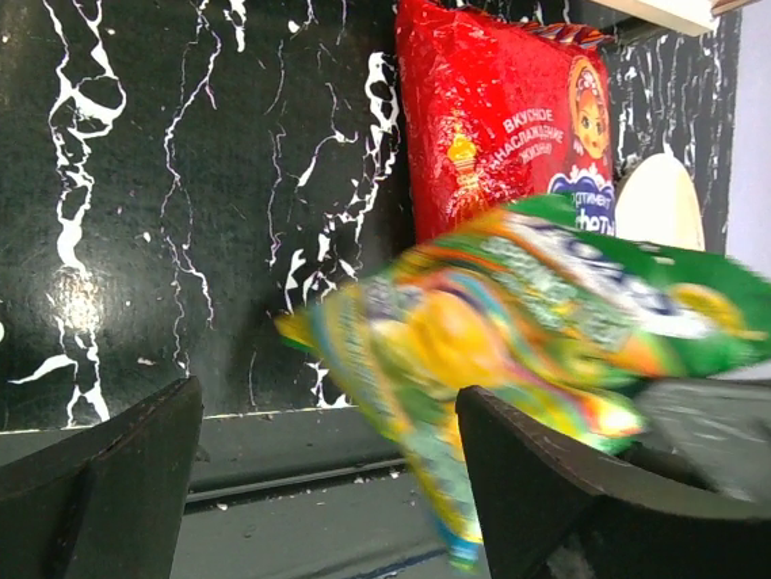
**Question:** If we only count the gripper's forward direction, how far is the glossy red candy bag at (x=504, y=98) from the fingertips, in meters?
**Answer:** Looks like 0.204 meters.

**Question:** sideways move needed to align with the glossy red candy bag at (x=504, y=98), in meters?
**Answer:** Maybe 0.092 meters to the right.

